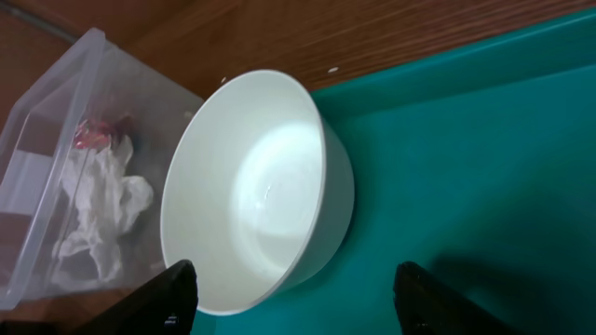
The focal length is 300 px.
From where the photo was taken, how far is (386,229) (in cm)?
14.4

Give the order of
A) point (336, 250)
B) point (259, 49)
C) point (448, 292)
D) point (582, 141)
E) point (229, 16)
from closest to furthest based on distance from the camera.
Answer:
point (448, 292)
point (582, 141)
point (336, 250)
point (259, 49)
point (229, 16)

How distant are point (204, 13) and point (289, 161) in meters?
0.253

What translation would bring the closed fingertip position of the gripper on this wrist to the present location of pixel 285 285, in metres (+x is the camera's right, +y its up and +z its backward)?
(-0.004, -0.013, -0.025)

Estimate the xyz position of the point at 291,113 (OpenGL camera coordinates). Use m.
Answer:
(-0.002, 0.031, -0.177)

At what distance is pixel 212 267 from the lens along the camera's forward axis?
0.547ft

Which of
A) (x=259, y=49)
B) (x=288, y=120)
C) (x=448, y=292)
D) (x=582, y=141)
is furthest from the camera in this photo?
(x=259, y=49)

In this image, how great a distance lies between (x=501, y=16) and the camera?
139 mm

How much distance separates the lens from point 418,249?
0.132 m

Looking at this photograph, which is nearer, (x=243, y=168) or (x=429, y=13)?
(x=429, y=13)

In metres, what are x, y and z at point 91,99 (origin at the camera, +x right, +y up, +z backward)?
(-0.133, 0.044, -0.195)

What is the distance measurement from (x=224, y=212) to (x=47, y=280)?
106mm

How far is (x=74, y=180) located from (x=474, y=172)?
0.714ft

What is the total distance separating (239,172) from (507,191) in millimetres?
146

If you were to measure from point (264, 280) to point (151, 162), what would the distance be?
0.138 m

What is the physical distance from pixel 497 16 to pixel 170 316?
0.179 meters

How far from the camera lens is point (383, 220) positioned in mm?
146

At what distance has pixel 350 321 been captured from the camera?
14.3 cm

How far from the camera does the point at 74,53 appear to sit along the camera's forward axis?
0.231m

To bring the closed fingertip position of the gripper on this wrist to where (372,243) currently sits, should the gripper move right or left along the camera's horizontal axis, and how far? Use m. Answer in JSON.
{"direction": "right", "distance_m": 0.037}

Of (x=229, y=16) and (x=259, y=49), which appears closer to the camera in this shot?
(x=259, y=49)

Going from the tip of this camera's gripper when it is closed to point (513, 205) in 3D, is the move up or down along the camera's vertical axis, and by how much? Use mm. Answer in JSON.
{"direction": "up", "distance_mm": 20}

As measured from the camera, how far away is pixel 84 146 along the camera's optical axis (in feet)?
0.619

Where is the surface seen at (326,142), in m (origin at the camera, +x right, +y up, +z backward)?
(0.012, 0.009, -0.115)

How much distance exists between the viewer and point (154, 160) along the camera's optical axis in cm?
23.8

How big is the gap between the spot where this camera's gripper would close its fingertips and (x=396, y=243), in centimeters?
6.4

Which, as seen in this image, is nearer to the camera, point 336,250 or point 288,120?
point 336,250
